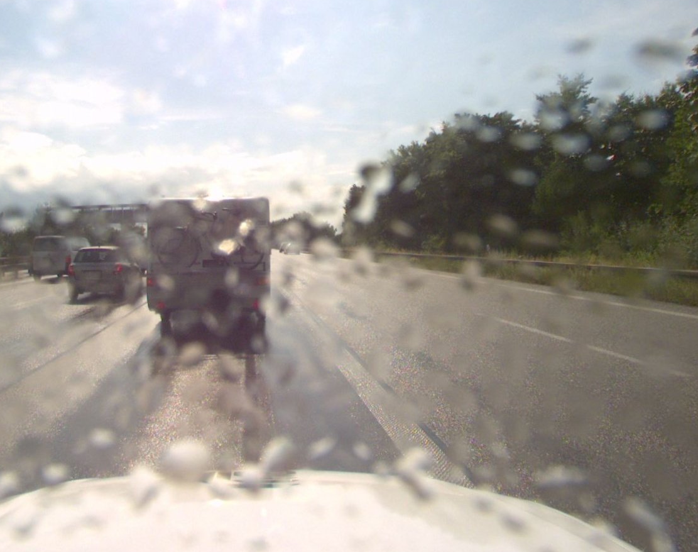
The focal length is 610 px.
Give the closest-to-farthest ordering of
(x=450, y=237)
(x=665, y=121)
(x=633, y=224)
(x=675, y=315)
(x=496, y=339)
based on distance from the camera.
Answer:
(x=496, y=339)
(x=675, y=315)
(x=633, y=224)
(x=665, y=121)
(x=450, y=237)

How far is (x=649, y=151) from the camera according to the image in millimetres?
32548

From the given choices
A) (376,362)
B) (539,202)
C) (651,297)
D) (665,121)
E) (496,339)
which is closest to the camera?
(376,362)

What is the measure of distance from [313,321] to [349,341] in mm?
2504

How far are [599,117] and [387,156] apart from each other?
86.7ft

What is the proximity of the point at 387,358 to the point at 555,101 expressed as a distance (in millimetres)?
28625

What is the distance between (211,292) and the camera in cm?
1026

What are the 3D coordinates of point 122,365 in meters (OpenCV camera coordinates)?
(-2.86, 1.11, 7.33)

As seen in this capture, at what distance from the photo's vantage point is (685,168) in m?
24.6

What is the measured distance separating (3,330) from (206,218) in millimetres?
4235

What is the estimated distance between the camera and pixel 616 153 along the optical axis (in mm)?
33596

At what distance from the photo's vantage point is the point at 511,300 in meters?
16.3

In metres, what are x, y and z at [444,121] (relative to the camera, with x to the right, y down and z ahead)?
(5.88, -10.04, 41.31)

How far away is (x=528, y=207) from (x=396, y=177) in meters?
20.1

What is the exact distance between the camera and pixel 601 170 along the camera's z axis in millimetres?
32166

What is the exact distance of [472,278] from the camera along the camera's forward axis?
83.4 feet

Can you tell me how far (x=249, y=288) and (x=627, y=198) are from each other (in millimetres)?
27785

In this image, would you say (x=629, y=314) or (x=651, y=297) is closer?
(x=629, y=314)

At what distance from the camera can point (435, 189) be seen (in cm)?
4405

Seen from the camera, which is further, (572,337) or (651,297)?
(651,297)

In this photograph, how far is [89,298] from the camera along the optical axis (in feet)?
53.3

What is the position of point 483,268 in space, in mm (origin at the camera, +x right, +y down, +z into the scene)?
(5442, -382, 27648)

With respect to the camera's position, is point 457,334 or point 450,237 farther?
point 450,237
